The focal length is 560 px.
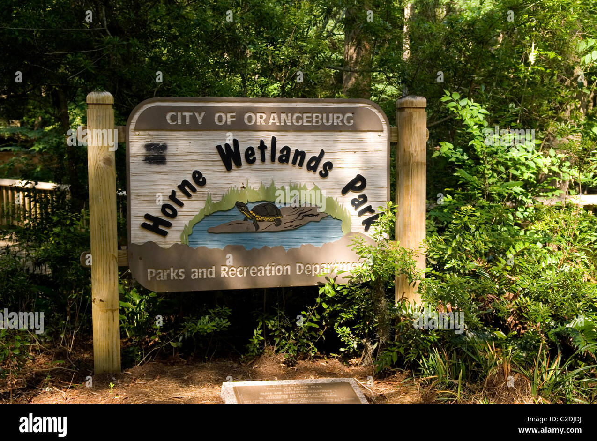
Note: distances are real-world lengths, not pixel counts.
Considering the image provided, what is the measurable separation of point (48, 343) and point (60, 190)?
6.55 ft

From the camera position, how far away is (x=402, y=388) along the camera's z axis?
13.3 feet

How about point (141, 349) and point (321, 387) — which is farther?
point (141, 349)

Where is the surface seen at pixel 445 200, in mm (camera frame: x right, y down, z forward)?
(1394, -187, 5308)

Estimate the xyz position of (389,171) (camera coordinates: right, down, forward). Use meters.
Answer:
(0.73, -0.40, 4.51)

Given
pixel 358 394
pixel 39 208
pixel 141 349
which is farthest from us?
pixel 39 208

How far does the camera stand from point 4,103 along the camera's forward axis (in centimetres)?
708

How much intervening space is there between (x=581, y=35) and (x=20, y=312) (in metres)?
6.72

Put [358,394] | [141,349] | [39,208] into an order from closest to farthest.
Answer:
[358,394] → [141,349] → [39,208]

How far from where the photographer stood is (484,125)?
5433 millimetres

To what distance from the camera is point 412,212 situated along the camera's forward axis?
4493 millimetres

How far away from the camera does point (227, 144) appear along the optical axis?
4131mm

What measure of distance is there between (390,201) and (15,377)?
119 inches

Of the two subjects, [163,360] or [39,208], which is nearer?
[163,360]

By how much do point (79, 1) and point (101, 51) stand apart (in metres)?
0.61

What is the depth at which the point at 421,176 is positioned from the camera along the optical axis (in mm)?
4482

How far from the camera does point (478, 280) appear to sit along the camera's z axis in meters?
4.63

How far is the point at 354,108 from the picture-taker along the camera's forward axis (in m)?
4.37

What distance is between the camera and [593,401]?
371 centimetres

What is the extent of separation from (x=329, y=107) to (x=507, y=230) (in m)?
2.08

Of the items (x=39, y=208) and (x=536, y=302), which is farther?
(x=39, y=208)

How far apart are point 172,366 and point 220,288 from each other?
85cm

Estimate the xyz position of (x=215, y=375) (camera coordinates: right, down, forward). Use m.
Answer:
(-0.63, 1.18, 4.27)
